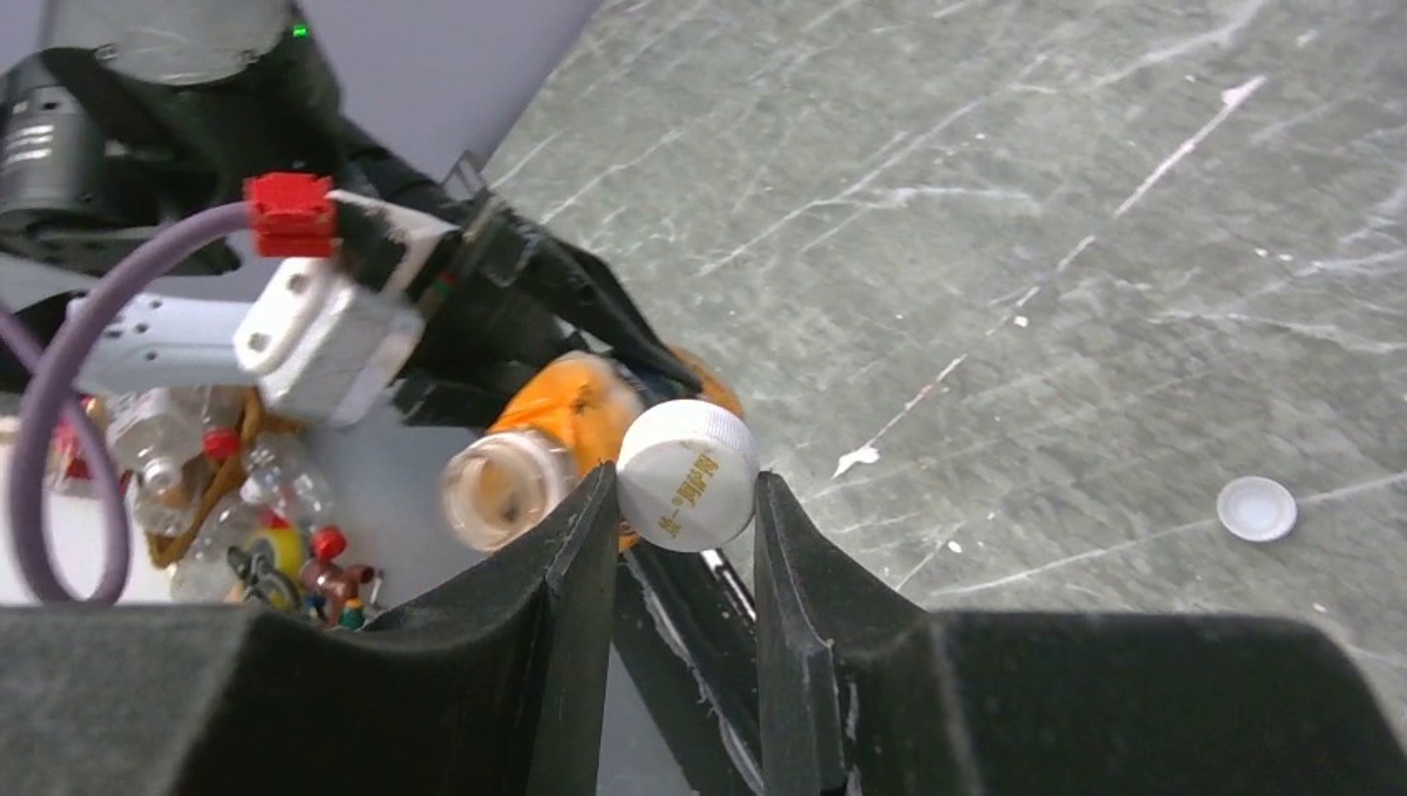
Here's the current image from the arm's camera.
Q: Looking at this photo, is the white cap at pixel (686, 465) or the bottle at pixel (286, 485) farther from where the picture was taken?
(1) the white cap
(2) the bottle
A: 2
Q: Do you know how wide the bottle at pixel (286, 485) is?
(1) 7 centimetres
(2) 4 centimetres
(3) 14 centimetres
(4) 26 centimetres
A: 1
Q: what is distance between the bottle at pixel (286, 485) and the white cap at pixel (686, 465)
(1) 176 centimetres
(2) 83 centimetres
A: 2
